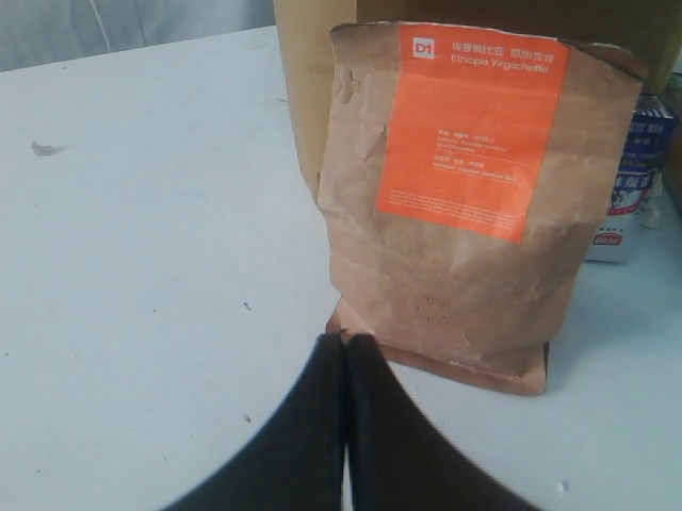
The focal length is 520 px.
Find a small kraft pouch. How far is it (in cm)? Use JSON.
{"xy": [469, 214], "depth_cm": 22.3}
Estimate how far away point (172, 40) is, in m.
0.712
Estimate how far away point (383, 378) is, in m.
0.095
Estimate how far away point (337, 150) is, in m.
0.240
